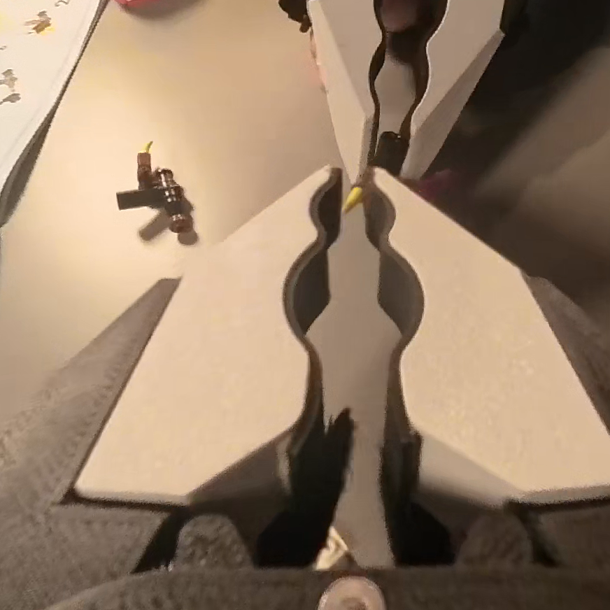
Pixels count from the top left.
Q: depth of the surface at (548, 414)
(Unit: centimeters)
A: 7.3 cm
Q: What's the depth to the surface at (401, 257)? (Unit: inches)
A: 3.9 in
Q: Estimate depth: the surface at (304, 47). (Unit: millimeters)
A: 275 mm
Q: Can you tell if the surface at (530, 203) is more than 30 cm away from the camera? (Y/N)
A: N
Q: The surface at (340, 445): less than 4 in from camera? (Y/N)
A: N
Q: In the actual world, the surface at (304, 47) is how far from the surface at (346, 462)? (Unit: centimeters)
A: 20.7 cm
